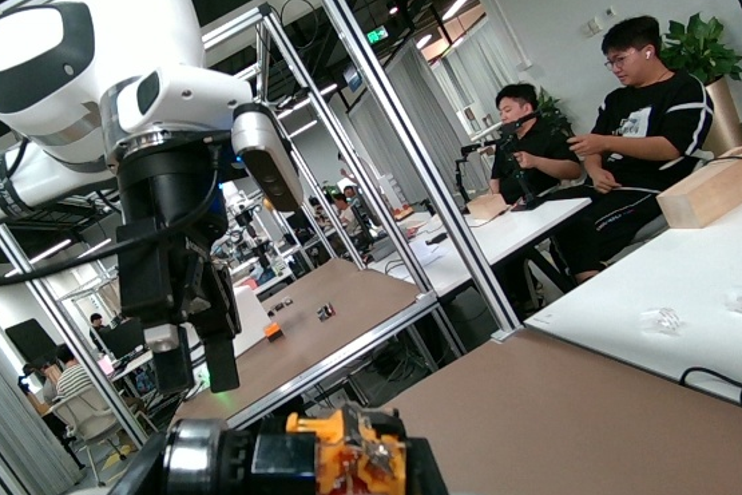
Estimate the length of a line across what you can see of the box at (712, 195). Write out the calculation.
Physical size: about 12.2 cm
Edges: (698, 172), (723, 214)
Size in pixels = sqrt((723 - 698)^2 + (214 - 172)^2) = 49 px
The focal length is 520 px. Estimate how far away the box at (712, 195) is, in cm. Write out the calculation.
Depth = focal length * physical size / size in pixels = 520 * 12.2 / 49 = 129.5 cm
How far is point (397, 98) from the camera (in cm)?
118.5
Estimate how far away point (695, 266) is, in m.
1.070
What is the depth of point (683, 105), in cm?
228.5
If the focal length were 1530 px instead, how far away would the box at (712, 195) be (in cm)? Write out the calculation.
Depth = focal length * physical size / size in pixels = 1530 * 12.2 / 49 = 380.9 cm
